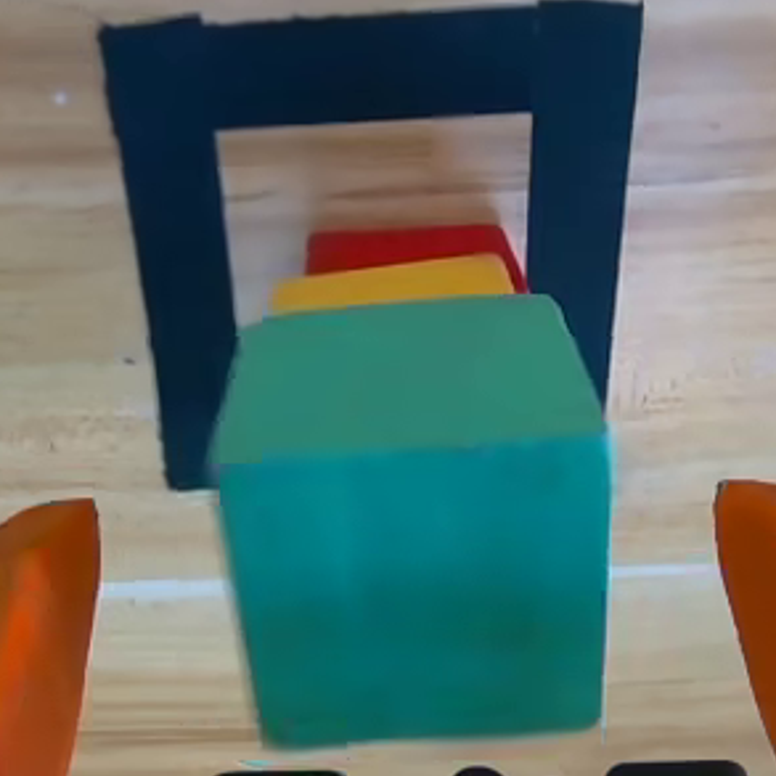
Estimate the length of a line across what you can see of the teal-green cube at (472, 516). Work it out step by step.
Physical size ≈ 4.2 cm
Edge pixels: (223, 533), (611, 507)
Size in pixels = sqrt((611 - 223)^2 + (533 - 507)^2) = 389 px
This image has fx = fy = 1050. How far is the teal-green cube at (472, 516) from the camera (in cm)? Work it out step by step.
Distance = focal length * physical size / size in pixels = 1050 * 4.2 / 389 = 11.3 cm
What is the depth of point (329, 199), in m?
0.212
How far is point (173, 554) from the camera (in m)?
0.258
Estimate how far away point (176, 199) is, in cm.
21.3
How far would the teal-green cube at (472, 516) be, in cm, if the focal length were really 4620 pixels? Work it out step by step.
Distance = focal length * physical size / size in pixels = 4620 * 4.2 / 389 = 49.9 cm
